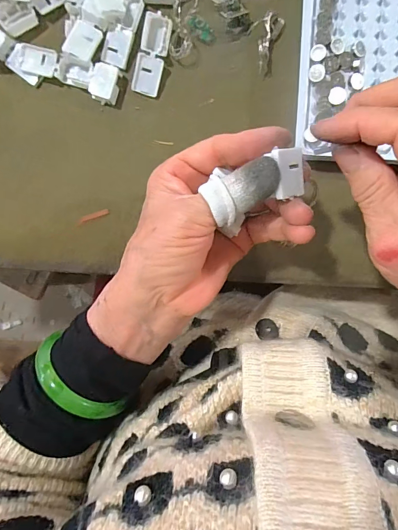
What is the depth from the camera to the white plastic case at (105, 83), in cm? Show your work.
Opposite edges: (103, 62), (103, 104)
True size parallel to the image plane ~ 3.1 cm
Size in pixels = 104 - 62 = 42 px
Focal length ~ 350 px
Distance from the camera = focal length * true size / size in pixels = 350 * 3.1 / 42 = 25.8 cm
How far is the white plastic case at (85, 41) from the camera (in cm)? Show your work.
Opposite edges: (91, 24), (74, 58)
True size parallel to the image plane ~ 2.8 cm
Size in pixels = sqrt((91 - 74)**2 + (58 - 24)**2) = 38 px
Distance from the camera = focal length * true size / size in pixels = 350 * 2.8 / 38 = 25.8 cm
